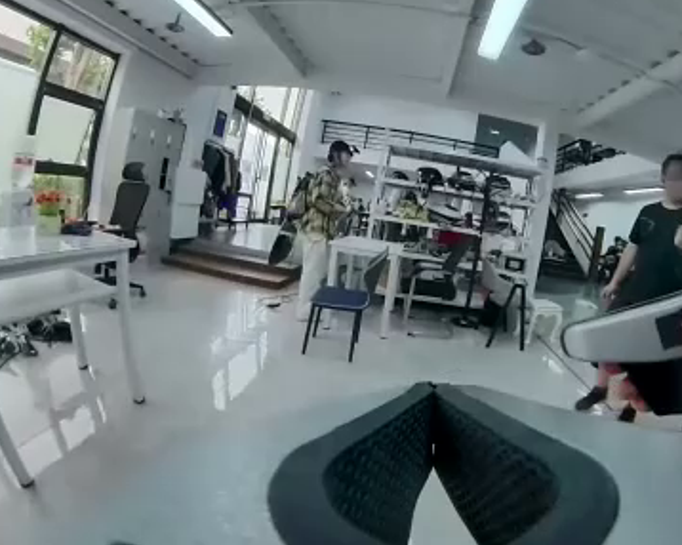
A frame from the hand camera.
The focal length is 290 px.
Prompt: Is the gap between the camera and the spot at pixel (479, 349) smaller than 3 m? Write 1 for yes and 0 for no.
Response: 1

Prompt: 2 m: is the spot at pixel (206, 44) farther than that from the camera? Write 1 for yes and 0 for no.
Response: 1

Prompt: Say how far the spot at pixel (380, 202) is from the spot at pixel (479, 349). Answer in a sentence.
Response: The vector from the spot at pixel (380, 202) to the spot at pixel (479, 349) has a length of 1.9 m.

